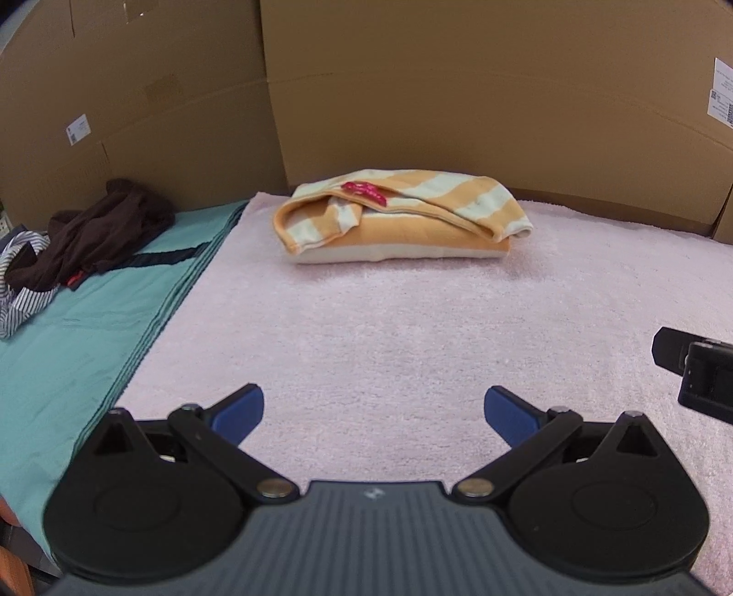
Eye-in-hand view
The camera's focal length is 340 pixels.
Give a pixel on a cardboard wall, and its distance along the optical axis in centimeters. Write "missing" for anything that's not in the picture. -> (458, 92), 30cm
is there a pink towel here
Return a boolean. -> true
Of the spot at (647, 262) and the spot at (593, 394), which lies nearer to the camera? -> Closer: the spot at (593, 394)
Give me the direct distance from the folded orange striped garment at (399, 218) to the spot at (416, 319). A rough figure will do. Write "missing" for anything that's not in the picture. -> My estimate is 9cm.
